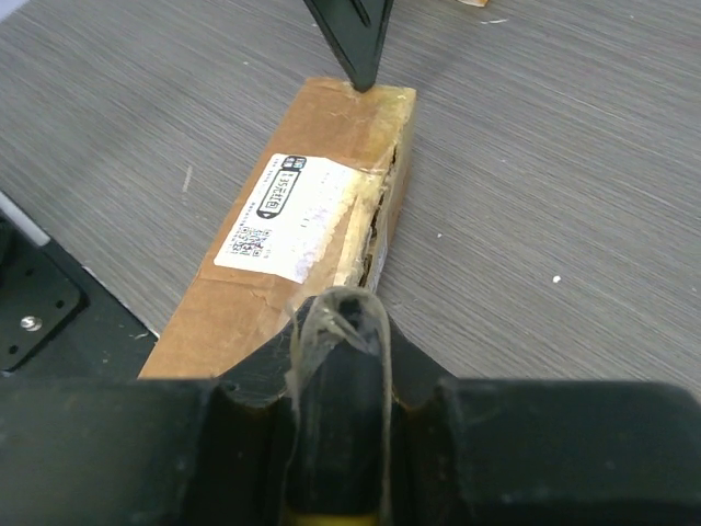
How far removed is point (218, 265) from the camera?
0.196 metres

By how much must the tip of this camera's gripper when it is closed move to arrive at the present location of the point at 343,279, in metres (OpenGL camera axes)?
(-0.001, 0.010, -0.043)

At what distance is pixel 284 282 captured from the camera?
19.0 cm

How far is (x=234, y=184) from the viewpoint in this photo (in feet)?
1.084

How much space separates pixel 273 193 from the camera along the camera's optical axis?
0.721 feet

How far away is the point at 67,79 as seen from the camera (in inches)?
15.63

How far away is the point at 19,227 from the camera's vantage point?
1.094 ft

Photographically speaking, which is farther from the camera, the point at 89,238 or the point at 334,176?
the point at 89,238

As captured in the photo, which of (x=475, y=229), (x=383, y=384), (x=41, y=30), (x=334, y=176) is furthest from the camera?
(x=41, y=30)

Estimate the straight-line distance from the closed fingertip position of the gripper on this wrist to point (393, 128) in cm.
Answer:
13.4

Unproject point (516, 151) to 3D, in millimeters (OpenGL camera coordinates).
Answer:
(122, 82, -317)

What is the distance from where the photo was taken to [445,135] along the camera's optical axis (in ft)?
1.078

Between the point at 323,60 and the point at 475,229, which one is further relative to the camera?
the point at 323,60

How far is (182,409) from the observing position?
33 millimetres

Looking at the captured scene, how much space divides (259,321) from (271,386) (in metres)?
0.106

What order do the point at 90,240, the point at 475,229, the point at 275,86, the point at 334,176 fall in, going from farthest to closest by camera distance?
the point at 275,86 → the point at 90,240 → the point at 475,229 → the point at 334,176

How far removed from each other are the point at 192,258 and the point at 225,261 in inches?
4.96

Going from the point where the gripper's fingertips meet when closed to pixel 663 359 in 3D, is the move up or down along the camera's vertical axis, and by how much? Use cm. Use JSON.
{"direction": "down", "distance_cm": 4.0}

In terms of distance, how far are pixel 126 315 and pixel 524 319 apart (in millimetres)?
266

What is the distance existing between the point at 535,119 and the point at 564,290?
0.452 ft

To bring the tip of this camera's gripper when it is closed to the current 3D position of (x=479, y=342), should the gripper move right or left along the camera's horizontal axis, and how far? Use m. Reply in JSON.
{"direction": "right", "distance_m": 0.081}

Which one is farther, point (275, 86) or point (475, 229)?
point (275, 86)

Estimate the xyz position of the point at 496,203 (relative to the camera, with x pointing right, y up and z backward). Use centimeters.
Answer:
(10.2, 4.2, -30.1)

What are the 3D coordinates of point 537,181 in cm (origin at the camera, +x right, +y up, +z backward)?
(13.2, 5.8, -30.5)

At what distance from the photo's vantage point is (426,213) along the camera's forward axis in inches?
11.96

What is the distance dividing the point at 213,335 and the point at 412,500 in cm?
13.8

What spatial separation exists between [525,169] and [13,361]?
1.239 feet
